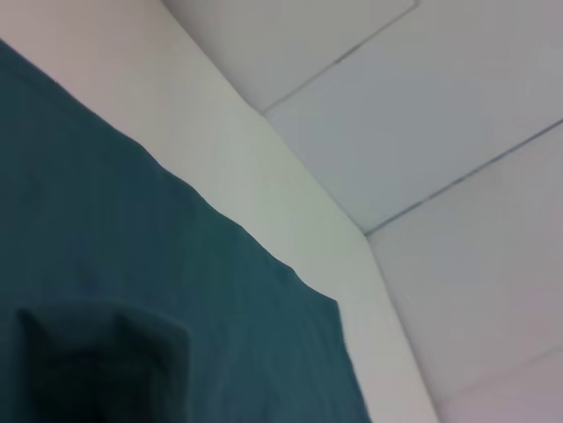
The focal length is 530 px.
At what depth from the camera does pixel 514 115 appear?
0.951m

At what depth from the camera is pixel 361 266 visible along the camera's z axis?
0.941 metres

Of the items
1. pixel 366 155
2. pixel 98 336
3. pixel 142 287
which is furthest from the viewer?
pixel 366 155

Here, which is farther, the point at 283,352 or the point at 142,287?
the point at 283,352

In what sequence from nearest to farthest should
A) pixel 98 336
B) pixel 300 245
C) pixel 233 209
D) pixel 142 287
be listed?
pixel 98 336 < pixel 142 287 < pixel 233 209 < pixel 300 245

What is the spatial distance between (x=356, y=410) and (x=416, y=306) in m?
0.439

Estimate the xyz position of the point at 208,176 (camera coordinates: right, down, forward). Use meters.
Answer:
(-0.071, -0.041, 0.566)

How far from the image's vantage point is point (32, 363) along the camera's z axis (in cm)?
25.6

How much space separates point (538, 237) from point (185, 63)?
620mm

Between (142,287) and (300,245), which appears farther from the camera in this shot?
(300,245)

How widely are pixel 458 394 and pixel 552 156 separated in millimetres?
438

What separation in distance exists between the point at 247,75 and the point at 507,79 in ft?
1.419

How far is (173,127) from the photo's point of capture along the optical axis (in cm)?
55.6

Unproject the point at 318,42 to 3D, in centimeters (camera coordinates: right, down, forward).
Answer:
(6.6, -26.5, 82.6)

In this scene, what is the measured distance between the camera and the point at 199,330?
39.1 centimetres

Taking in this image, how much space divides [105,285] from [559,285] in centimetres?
72.9

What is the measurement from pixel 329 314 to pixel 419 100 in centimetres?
45.1

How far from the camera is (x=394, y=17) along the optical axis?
31.99 inches

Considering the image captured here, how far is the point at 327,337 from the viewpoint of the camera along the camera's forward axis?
23.73 inches

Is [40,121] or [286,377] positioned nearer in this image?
[40,121]

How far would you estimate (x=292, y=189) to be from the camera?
2.706 feet

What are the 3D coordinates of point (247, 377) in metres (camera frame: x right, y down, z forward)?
(-0.022, 0.125, 0.414)

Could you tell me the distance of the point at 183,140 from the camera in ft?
1.830
